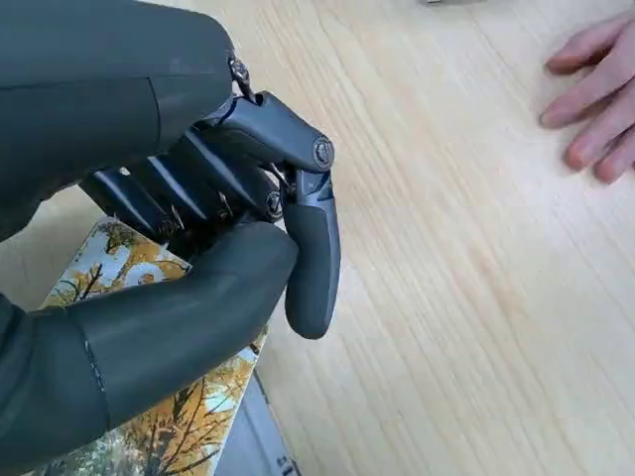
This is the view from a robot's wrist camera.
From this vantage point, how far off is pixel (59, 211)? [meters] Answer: approx. 0.176 m
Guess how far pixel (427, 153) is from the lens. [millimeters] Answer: approx. 236 mm
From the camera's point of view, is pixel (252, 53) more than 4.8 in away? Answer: yes
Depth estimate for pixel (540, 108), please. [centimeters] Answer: approx. 27.7 cm
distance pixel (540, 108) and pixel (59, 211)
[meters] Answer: approx. 0.281 m
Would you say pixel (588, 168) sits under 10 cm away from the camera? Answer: no
